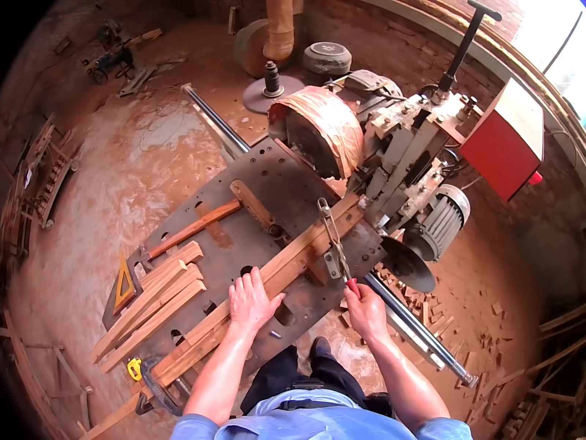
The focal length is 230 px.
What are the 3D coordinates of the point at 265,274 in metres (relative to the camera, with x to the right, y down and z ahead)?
(-0.065, 0.126, 0.512)

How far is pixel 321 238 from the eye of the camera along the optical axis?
0.536 meters

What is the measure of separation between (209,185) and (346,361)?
3.833 ft

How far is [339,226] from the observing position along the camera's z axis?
552 millimetres

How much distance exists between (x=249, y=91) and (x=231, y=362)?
84.4 centimetres

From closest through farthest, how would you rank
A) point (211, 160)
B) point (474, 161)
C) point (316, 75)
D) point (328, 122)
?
point (474, 161), point (328, 122), point (316, 75), point (211, 160)

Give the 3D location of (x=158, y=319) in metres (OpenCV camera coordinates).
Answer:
(-0.381, 0.267, 0.498)

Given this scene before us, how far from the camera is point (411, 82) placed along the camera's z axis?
1.316m

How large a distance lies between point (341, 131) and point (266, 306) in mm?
409

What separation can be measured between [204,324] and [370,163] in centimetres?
60.5

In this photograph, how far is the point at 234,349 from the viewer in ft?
1.279

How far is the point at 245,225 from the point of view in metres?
0.607

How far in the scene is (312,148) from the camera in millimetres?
539

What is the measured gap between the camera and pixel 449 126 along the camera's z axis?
357mm

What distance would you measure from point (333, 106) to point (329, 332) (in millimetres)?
1190

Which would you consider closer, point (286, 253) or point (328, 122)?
point (328, 122)

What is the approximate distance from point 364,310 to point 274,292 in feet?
0.706

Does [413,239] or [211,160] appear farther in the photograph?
[211,160]

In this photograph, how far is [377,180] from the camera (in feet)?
2.207

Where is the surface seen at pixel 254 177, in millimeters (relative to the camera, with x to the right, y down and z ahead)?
(-116, -125, 654)

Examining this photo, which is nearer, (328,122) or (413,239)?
(328,122)

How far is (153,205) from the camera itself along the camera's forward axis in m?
1.514

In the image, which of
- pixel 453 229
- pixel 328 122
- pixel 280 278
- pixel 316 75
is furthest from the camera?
pixel 316 75
